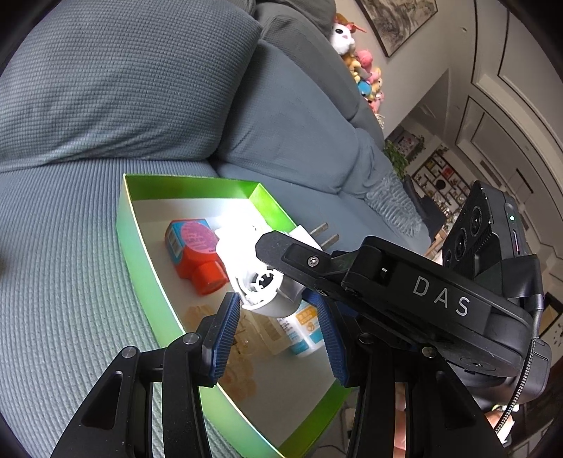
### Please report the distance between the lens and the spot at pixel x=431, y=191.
About 339.5 cm.

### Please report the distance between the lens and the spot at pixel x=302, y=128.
About 55.2 cm.

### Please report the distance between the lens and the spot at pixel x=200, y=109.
About 30.6 cm.

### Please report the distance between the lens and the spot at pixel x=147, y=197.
About 20.0 cm.

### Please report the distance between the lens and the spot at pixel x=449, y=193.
About 317.7 cm.

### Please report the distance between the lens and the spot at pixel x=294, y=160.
About 61.0 cm.

